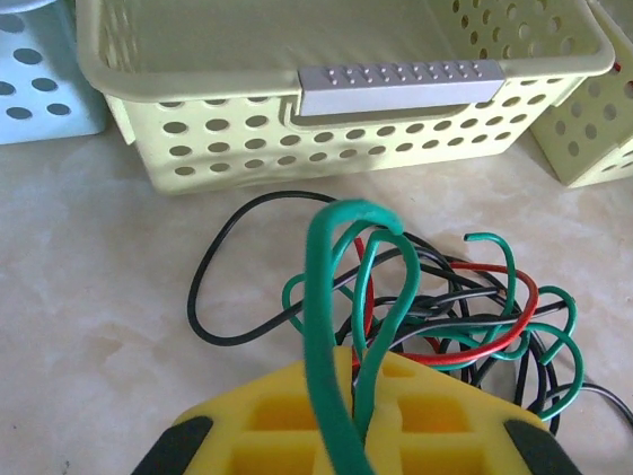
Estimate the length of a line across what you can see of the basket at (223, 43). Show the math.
Physical span ≈ 19.9 cm
Edge pixels: (81, 64), (610, 64)
Span in the image = 610 - 81 = 529 px
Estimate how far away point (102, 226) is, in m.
0.193
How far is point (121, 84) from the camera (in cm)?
12.9
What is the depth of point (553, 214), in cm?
24.7
